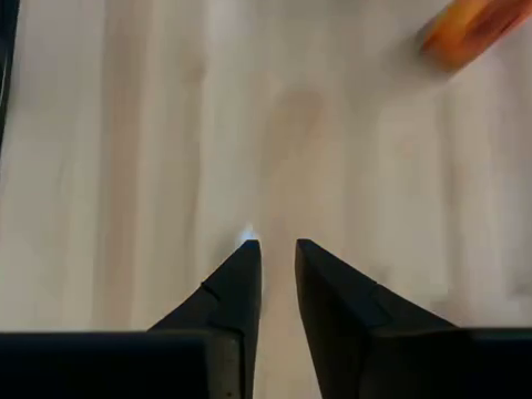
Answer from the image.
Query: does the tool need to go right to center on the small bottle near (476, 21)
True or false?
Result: true
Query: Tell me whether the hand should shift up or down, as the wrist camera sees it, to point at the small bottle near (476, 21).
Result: Move up in the image.
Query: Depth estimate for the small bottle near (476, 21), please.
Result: 22.5 cm from the camera.
